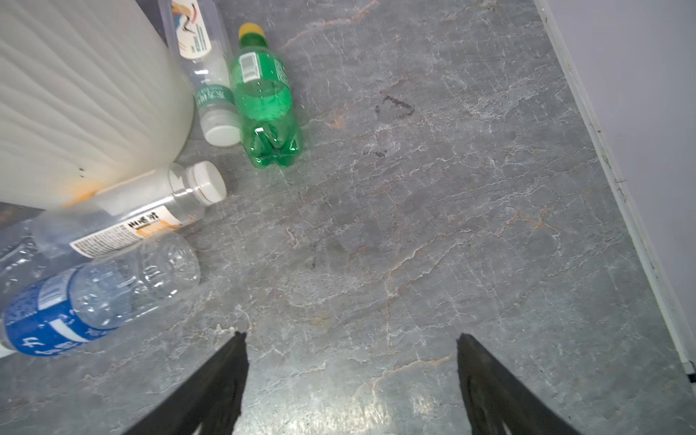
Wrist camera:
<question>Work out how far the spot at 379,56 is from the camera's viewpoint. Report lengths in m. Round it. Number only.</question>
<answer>0.33</answer>
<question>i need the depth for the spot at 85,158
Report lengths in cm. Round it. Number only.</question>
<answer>21</answer>
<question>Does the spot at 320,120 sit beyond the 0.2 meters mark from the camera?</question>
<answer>Yes</answer>
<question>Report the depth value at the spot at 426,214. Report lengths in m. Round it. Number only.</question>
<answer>0.27</answer>
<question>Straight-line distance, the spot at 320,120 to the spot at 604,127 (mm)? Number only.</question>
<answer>346</answer>
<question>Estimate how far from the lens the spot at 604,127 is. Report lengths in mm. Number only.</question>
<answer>297</answer>
